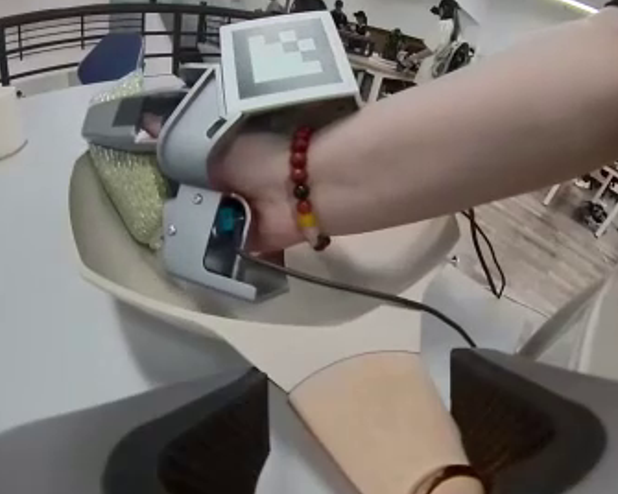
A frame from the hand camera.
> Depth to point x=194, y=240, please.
14.1 centimeters
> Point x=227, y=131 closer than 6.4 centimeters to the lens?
No
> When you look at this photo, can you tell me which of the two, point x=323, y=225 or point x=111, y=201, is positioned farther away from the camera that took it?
Point x=111, y=201
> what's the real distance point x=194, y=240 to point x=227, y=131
5.7 centimeters
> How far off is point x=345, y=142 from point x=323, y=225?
4.5 centimeters
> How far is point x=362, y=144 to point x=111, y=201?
17.4 centimeters
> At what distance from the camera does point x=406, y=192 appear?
13.3 centimeters
